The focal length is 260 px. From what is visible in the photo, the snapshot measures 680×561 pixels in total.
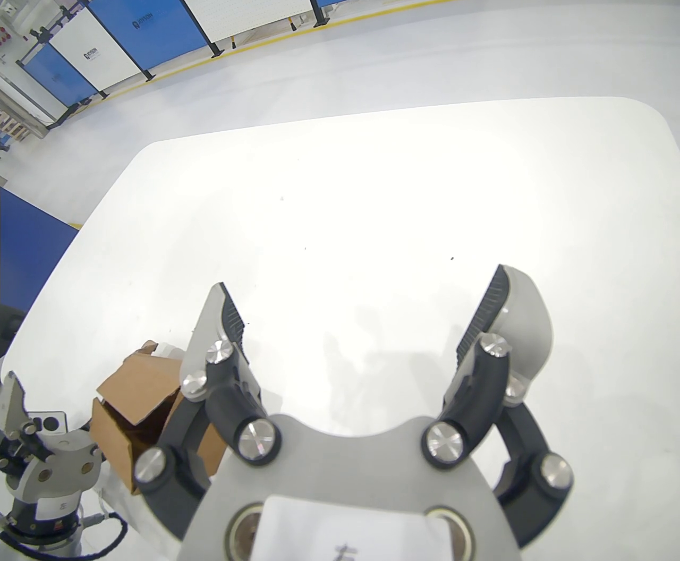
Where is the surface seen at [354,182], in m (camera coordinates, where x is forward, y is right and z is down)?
(0.352, 0.010, -0.122)

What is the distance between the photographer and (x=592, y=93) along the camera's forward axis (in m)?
1.18

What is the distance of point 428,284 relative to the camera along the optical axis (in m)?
0.26

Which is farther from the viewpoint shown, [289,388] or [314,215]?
[314,215]

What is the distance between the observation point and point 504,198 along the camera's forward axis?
0.28 meters

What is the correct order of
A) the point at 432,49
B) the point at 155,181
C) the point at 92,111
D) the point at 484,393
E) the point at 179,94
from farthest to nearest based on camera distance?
the point at 92,111, the point at 179,94, the point at 432,49, the point at 155,181, the point at 484,393

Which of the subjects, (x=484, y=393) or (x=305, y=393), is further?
(x=305, y=393)

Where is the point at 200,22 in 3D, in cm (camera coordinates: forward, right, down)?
(287.5, -185.0, -307.6)

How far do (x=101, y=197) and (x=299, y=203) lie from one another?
9.632ft

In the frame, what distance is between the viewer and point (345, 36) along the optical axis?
2236 millimetres

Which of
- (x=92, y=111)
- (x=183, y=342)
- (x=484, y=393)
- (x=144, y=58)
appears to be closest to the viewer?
(x=484, y=393)

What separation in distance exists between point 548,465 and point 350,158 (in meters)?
0.39

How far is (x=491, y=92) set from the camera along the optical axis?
4.499ft

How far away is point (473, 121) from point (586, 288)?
0.837 feet

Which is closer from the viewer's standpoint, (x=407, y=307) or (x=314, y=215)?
(x=407, y=307)

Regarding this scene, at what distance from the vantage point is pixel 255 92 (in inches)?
88.33

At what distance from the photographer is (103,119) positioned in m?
3.45

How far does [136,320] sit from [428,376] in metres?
0.40

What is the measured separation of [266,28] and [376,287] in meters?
4.23

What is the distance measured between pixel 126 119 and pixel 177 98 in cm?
93.8

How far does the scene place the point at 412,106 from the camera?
1.51 m

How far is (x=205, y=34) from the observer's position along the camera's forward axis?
119.34 inches

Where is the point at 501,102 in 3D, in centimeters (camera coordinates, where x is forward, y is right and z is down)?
(34.5, 21.2, -23.4)
